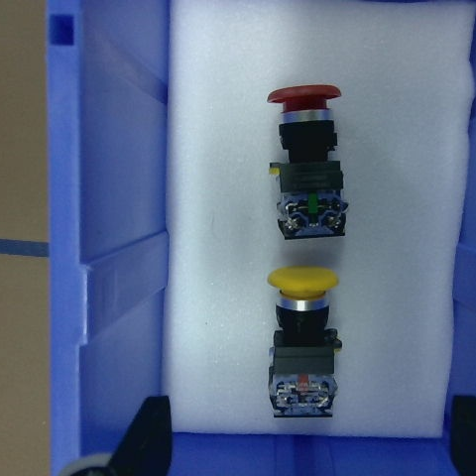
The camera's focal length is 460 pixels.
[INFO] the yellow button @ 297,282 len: 1.4 in
